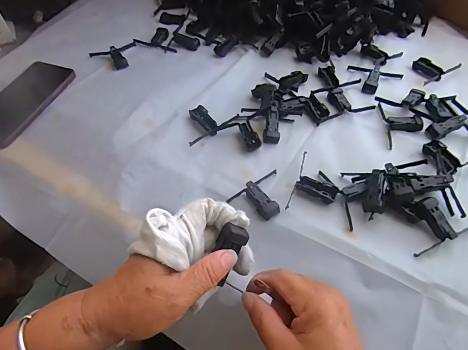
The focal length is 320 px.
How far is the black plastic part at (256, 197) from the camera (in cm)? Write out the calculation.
Endpoints: (226, 202), (277, 202)
Physical span ~ 5.9 cm
Span in pixels = 277 - 226 = 51 px
Depth = focal length * physical span / span in pixels = 320 * 5.9 / 51 = 37.0 cm
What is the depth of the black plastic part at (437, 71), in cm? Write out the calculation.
Endpoints: (411, 65), (461, 65)
Physical span ~ 7.9 cm
Span in pixels = 461 - 411 = 50 px
Depth = focal length * physical span / span in pixels = 320 * 7.9 / 50 = 50.6 cm
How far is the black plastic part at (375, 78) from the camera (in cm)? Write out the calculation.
Endpoints: (347, 68), (403, 76)
Physical span ~ 8.7 cm
Span in pixels = sqrt((403 - 347)**2 + (76 - 68)**2) = 57 px
Depth = focal length * physical span / span in pixels = 320 * 8.7 / 57 = 48.8 cm
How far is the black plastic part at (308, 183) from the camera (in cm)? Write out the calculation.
Endpoints: (306, 151), (286, 210)
Physical span ~ 7.3 cm
Span in pixels = sqrt((306 - 286)**2 + (210 - 151)**2) = 62 px
Depth = focal length * physical span / span in pixels = 320 * 7.3 / 62 = 37.7 cm
